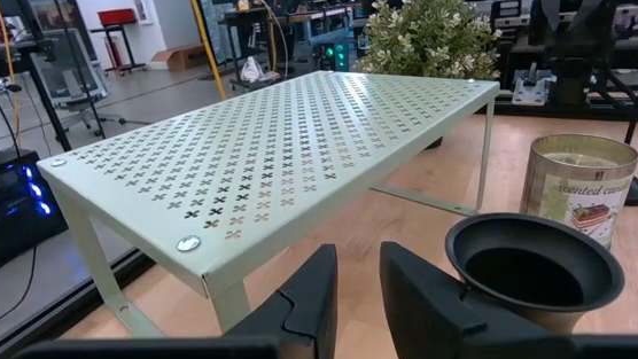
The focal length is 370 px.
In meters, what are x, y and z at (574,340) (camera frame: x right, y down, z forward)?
(0.024, 0.015, 0.035)

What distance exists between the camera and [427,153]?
541 mm

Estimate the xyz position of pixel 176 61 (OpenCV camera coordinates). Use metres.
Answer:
(-2.073, -1.712, 5.416)

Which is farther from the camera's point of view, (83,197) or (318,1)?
(318,1)

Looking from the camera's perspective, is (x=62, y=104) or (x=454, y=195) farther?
(x=62, y=104)

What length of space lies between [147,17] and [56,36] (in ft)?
7.719

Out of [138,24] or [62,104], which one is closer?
[62,104]

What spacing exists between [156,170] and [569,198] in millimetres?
303

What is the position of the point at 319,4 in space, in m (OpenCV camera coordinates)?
(0.005, -2.104, 4.503)

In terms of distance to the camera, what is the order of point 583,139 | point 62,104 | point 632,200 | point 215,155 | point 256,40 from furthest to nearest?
point 256,40 > point 62,104 > point 632,200 > point 583,139 > point 215,155

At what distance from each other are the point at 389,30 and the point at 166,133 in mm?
322

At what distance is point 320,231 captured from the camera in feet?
1.271

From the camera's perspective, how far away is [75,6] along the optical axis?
16.130 feet

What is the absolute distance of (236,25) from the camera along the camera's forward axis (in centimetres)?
379.7

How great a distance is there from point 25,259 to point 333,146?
2.210m

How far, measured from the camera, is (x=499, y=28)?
1.622 ft

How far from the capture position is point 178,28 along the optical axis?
5370 mm

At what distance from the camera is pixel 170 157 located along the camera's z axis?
236 mm

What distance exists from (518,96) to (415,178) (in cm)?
34.1

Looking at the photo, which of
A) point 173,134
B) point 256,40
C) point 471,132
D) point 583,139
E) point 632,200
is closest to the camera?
point 173,134

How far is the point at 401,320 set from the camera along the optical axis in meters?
0.084

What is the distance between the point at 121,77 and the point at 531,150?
19.700ft

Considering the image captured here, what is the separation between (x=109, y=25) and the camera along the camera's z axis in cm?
515.4
